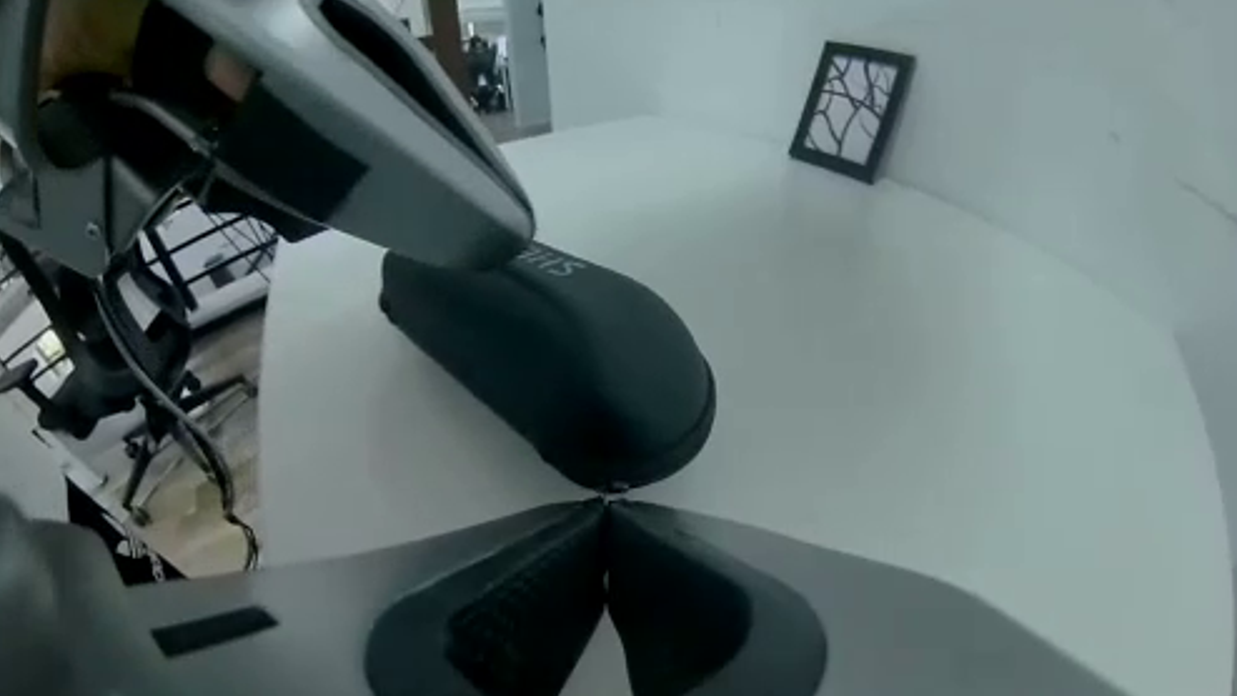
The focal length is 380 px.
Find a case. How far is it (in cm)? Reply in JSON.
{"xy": [552, 346], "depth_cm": 10.9}
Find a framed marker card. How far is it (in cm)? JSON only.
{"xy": [850, 106], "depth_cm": 35.9}
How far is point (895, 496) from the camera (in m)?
0.118
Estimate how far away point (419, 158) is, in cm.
6.7
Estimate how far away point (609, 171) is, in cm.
39.5
